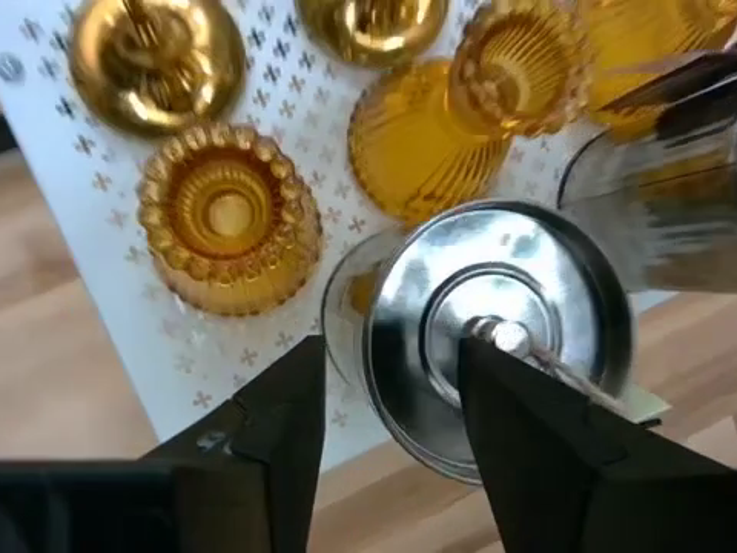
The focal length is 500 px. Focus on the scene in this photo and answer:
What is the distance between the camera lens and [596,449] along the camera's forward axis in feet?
0.202

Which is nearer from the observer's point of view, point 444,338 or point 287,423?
point 287,423

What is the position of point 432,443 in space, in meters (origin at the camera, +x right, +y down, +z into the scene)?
(0.017, 0.045, 0.134)

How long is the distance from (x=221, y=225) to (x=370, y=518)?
0.295 m

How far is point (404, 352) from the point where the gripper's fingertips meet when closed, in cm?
2.3

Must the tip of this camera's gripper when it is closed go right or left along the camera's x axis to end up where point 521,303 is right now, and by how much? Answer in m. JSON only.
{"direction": "right", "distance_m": 0.037}

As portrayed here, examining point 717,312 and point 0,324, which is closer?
point 0,324

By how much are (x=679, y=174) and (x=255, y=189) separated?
5.64 inches

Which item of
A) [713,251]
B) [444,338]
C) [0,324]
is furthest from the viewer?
[0,324]

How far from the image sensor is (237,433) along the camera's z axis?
6.4cm

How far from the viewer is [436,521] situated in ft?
1.261

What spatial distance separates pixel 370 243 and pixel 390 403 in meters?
0.091

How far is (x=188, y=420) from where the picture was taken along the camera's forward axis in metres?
0.199

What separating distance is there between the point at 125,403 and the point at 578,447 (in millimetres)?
344

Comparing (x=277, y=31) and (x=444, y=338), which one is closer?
(x=444, y=338)

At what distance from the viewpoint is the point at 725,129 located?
0.152m

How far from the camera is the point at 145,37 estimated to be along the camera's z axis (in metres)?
0.176

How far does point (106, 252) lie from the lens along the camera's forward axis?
7.52 inches

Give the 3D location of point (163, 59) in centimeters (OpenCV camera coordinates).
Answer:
(-7.5, -8.0, 17.9)

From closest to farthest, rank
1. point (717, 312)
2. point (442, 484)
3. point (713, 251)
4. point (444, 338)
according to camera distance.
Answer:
point (444, 338) < point (713, 251) < point (442, 484) < point (717, 312)

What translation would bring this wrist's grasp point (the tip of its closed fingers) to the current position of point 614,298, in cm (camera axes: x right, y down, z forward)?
(6.6, -1.3, 3.8)

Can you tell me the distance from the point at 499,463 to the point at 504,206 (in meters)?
0.076

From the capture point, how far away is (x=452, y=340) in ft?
0.440

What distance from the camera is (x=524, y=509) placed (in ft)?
0.248

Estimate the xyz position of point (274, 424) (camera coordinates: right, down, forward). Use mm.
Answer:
(-13, 20, 67)

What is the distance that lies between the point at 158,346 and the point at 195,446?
0.489 ft

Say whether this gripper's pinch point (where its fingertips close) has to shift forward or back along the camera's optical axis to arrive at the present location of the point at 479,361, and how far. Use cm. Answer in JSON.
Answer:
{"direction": "back", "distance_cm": 1.8}
